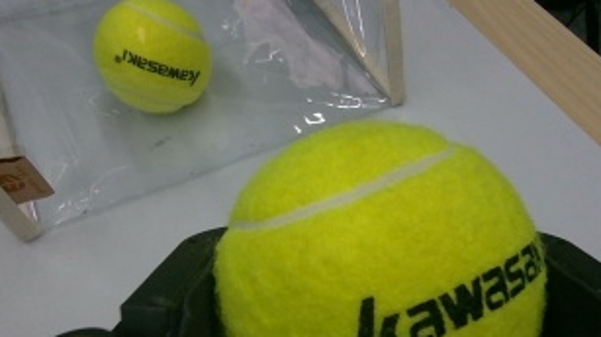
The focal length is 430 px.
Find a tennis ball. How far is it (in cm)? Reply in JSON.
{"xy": [380, 275], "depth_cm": 6.6}
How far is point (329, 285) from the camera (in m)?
0.067
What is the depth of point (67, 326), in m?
0.214
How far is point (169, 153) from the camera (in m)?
0.268
